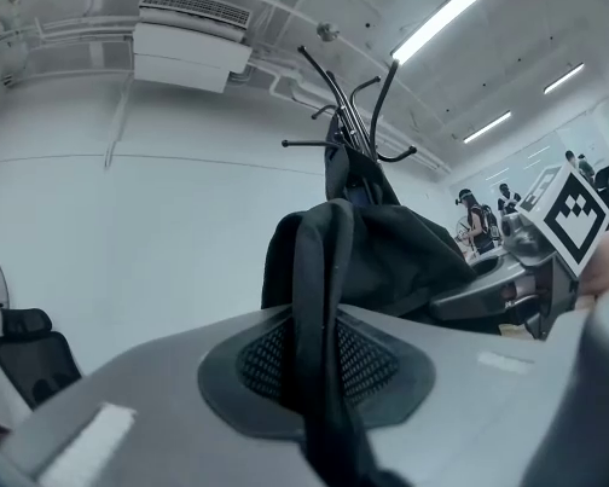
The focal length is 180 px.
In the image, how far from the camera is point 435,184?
3.695m

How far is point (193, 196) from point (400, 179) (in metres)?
3.008

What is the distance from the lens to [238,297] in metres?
1.205

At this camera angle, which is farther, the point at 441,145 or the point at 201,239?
the point at 441,145

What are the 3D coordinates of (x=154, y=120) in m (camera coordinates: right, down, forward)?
(-1.254, -0.965, 1.029)

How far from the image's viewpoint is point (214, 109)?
132.6 centimetres

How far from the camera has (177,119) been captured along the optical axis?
3.730 feet

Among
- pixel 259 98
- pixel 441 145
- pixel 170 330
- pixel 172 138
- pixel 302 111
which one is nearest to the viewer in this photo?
pixel 170 330

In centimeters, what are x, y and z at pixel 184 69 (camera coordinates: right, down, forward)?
(-98.1, -134.4, 89.3)

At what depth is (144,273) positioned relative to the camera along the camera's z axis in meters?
0.913

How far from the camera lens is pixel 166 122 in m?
1.087

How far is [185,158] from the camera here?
1157 millimetres

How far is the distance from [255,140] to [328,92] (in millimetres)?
850

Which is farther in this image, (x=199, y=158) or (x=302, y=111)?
(x=302, y=111)

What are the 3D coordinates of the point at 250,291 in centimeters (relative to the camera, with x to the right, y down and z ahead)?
(-37.6, 34.6, 125.9)

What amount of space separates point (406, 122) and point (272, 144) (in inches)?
110.83

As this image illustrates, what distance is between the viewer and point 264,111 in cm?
161.8

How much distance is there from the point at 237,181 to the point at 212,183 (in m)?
0.203

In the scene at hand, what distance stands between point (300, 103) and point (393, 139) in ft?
5.047

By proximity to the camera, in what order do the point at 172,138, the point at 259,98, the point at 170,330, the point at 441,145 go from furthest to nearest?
1. the point at 441,145
2. the point at 259,98
3. the point at 172,138
4. the point at 170,330

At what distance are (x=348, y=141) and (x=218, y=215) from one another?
111.3 cm

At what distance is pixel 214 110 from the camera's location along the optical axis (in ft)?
4.356

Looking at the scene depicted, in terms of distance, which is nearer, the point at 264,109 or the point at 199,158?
the point at 199,158
